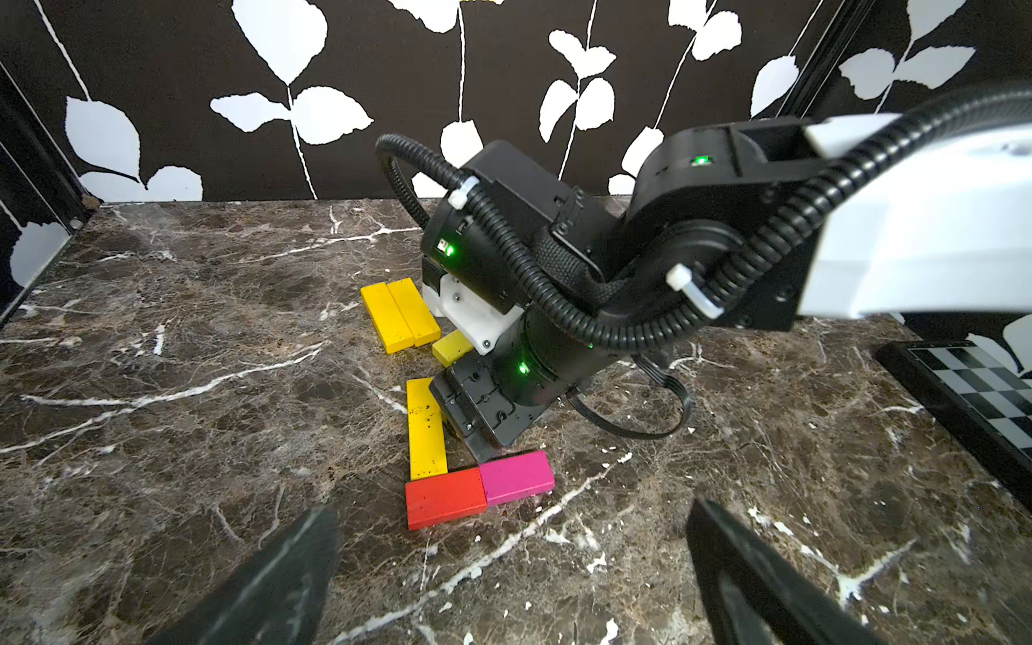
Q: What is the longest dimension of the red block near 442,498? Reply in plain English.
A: The estimated length of the red block near 442,498 is 58mm.
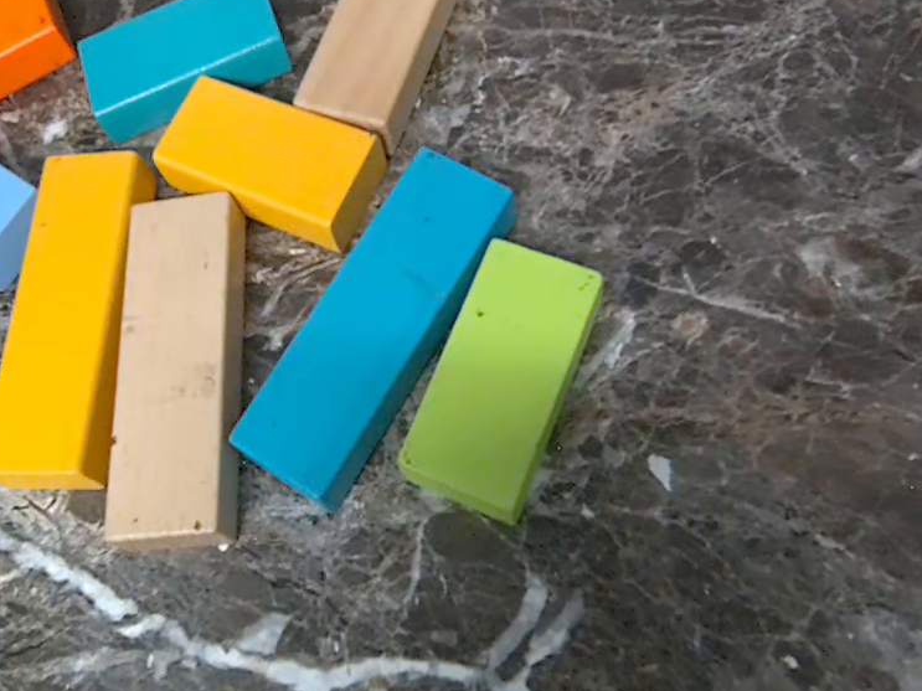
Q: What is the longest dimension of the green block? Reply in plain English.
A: The estimated length of the green block is 62mm.
